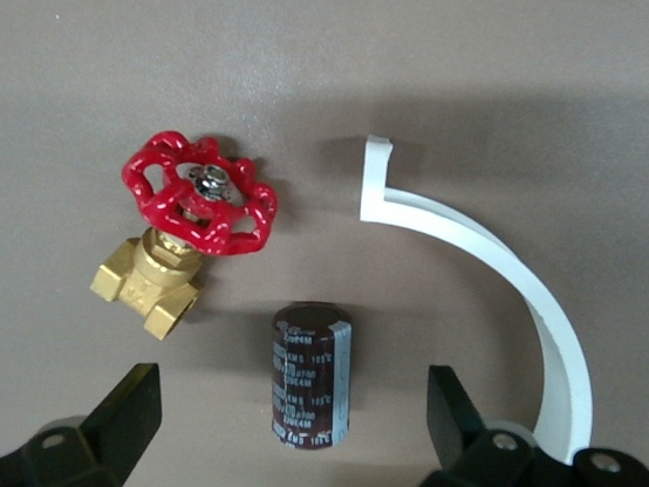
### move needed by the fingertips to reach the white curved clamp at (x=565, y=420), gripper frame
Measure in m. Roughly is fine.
That's 0.10 m to the right, 0.01 m down and 0.00 m back.

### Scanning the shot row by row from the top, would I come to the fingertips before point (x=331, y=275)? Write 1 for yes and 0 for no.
0.

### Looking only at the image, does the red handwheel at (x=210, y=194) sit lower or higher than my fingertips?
In the image, the red handwheel at (x=210, y=194) appears higher than the fingertips.

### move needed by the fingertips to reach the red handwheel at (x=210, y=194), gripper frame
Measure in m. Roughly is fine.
That's 0.03 m to the left, 0.07 m up and 0.01 m back.

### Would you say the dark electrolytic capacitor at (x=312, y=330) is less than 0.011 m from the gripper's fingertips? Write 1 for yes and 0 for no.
0

